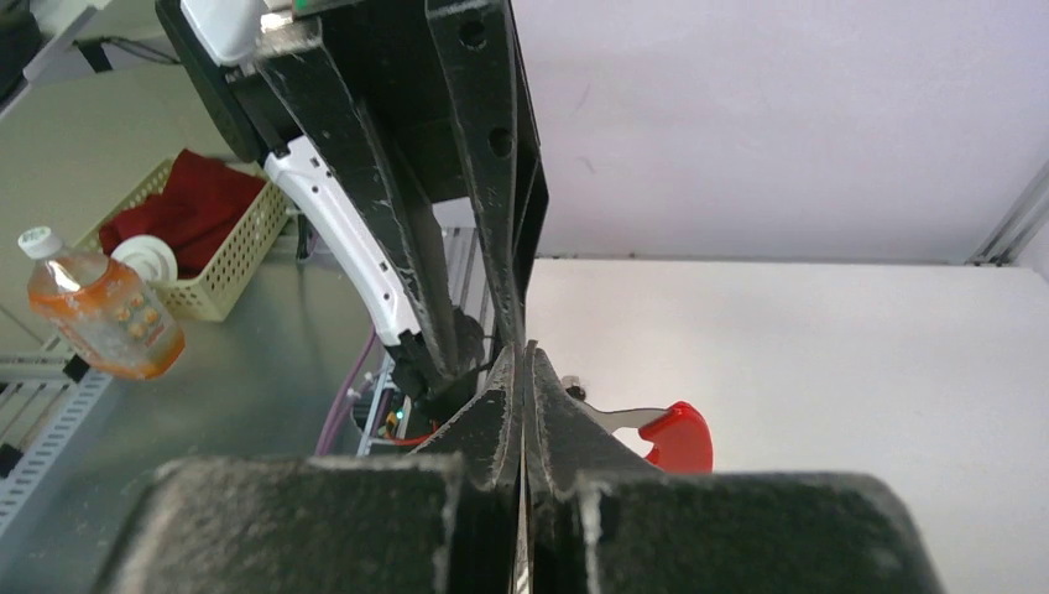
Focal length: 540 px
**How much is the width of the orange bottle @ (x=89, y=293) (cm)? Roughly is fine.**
9 centimetres

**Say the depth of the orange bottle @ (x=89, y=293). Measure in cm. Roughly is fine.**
55 centimetres

